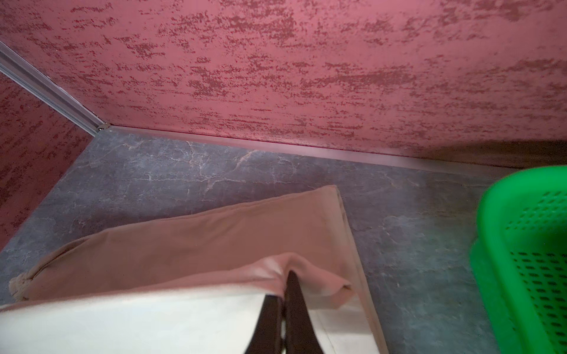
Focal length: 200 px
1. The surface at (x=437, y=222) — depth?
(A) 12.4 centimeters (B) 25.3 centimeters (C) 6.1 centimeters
B
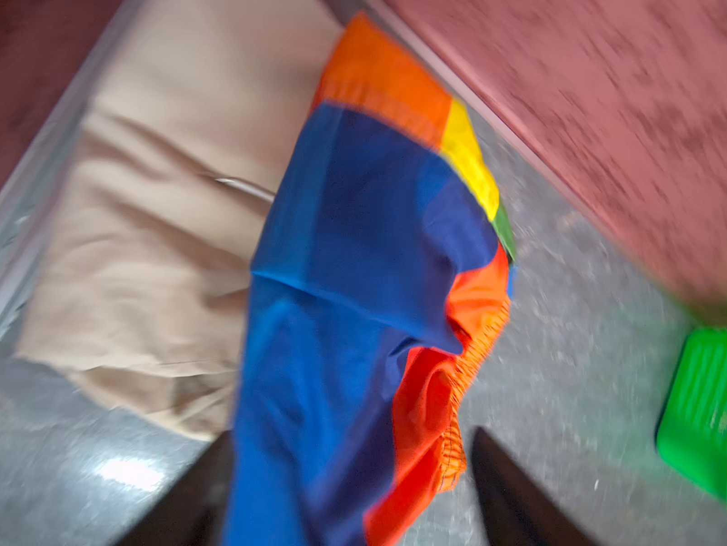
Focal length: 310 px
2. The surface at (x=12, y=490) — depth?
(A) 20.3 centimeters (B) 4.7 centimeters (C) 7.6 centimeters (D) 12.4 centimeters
A
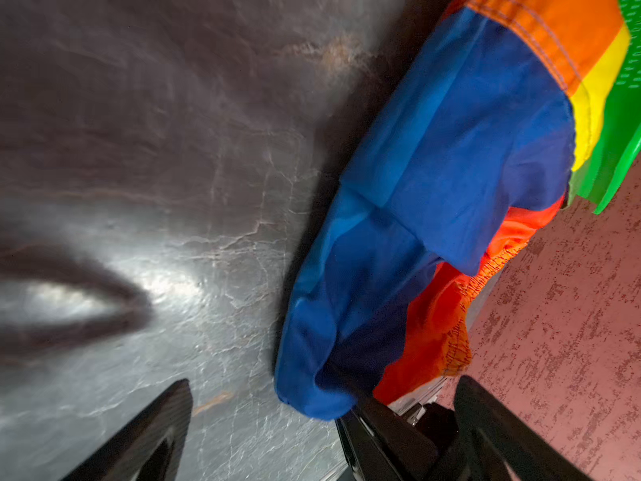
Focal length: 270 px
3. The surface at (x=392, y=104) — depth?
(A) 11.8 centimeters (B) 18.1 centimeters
A
